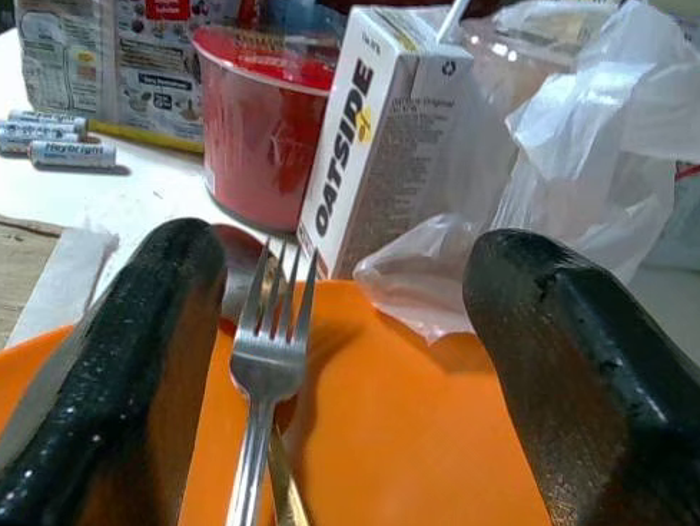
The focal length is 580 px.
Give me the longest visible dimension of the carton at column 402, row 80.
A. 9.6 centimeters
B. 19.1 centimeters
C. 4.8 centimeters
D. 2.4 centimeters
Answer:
A
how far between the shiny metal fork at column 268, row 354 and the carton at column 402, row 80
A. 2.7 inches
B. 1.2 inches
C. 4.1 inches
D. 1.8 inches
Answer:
C
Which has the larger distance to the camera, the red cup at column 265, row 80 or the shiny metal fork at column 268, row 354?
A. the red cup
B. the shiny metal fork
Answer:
A
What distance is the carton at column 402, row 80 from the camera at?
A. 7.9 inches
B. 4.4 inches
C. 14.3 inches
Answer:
A
